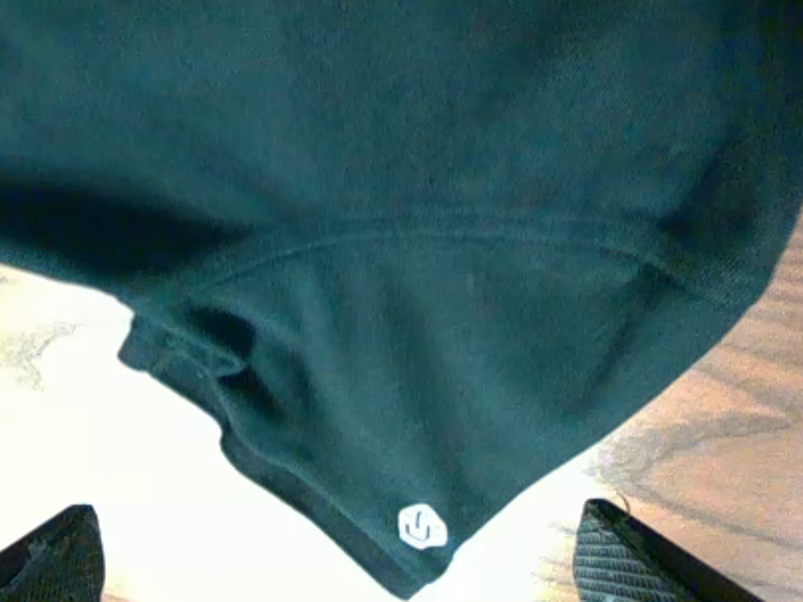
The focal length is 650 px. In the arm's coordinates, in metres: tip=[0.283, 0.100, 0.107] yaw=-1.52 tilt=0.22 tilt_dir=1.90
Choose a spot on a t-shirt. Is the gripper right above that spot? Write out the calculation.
T-shirt: pixel (422, 183)
Going straight down, the gripper lands at: (416, 256)
Offset right in the picture ~ 0.000 m
Offset up in the picture ~ 0.023 m
Picture right, in the arm's axes = (cos(yaw), sin(yaw)) = (cos(-1.52), sin(-1.52)) = (0.051, -0.999)
Picture up, in the arm's axes = (-sin(yaw), cos(yaw)) = (0.999, 0.051)
Move = offset right * picture right + offset up * picture up = 0.000 * (0.051, -0.999) + 0.023 * (0.999, 0.051) = (0.023, 0.001) m
Target = tip + move = (0.283, 0.100) + (0.023, 0.001) = (0.306, 0.101) m
Distance to move = sqrt(0.023**2 + 0.001**2) = 0.023 m
Lined up (within 0.02 m)? 0.023 >= 0.02, so no
